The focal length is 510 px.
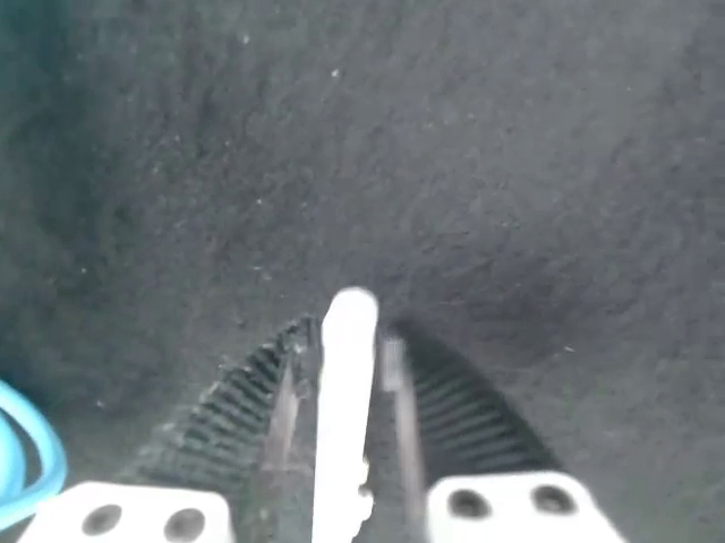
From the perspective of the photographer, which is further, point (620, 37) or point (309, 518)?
point (309, 518)

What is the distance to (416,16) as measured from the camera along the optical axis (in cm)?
10.8

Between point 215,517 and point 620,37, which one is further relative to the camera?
point 620,37

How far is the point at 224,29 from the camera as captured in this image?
0.110 meters

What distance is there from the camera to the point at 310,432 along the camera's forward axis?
0.456ft

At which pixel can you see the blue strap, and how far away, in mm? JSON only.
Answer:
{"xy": [28, 454], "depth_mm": 157}

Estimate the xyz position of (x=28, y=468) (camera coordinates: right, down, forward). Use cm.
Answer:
(-10.7, 6.2, 15.9)

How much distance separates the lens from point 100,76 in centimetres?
11.4

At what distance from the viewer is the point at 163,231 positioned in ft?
0.421

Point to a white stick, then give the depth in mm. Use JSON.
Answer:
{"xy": [342, 396], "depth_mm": 133}

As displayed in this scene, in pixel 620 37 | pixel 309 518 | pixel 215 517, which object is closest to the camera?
pixel 215 517

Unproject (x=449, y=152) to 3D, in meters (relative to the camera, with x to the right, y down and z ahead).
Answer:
(0.018, -0.028, 0.119)

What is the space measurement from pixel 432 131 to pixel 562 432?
0.095 metres

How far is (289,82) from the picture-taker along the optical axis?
0.114m

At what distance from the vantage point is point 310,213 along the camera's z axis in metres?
0.125

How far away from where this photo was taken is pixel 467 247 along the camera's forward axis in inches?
5.01

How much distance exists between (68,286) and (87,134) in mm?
42

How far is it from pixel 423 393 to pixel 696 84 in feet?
0.295

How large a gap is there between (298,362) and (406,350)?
2.5 centimetres
